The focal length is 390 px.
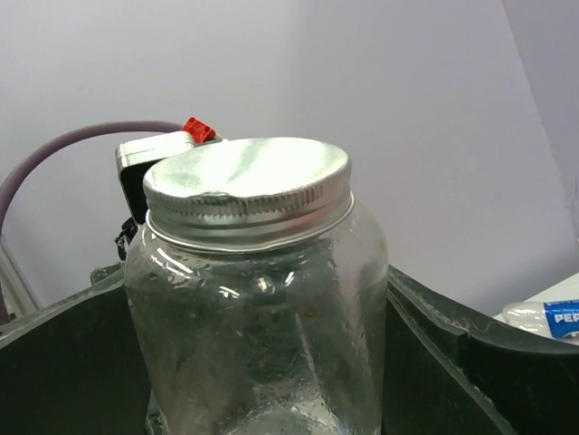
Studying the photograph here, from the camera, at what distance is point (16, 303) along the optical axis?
0.640m

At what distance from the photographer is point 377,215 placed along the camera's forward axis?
77.0cm

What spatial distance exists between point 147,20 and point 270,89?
0.767 feet

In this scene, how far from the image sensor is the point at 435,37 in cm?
74.5

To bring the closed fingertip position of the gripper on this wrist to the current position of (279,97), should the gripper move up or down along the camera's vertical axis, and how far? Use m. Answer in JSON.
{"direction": "up", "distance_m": 0.233}

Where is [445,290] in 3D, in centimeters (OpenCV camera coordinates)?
(32.1, 15.0, 82.0)

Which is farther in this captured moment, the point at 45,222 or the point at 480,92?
the point at 480,92

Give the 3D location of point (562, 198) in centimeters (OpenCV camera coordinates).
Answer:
(57.5, -3.9, 84.4)

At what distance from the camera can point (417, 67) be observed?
746mm

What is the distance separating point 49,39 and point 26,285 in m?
0.415

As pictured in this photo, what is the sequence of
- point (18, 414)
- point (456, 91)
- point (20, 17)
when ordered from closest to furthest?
point (18, 414), point (20, 17), point (456, 91)

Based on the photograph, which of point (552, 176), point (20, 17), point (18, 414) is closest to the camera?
point (18, 414)

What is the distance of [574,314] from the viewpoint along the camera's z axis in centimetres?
64.0

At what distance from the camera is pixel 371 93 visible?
2.412 ft

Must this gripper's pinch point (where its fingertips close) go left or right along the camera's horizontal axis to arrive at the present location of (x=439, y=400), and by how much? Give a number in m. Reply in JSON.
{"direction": "right", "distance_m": 0.040}

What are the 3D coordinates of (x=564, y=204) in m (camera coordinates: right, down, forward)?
(0.583, -0.028, 0.847)

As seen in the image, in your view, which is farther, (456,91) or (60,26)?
(456,91)

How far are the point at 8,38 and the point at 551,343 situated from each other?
794 millimetres

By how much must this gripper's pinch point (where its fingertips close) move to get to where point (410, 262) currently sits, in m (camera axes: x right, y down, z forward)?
(0.250, 0.072, 0.647)

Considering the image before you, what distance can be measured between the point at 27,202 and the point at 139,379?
2.210 feet

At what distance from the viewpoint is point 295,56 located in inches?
27.52

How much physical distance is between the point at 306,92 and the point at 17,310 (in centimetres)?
62.6

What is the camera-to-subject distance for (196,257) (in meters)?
0.089

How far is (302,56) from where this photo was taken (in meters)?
0.701

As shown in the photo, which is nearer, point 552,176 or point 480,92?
point 480,92

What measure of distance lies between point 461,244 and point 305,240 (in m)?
0.804

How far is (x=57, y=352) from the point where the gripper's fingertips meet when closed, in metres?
0.087
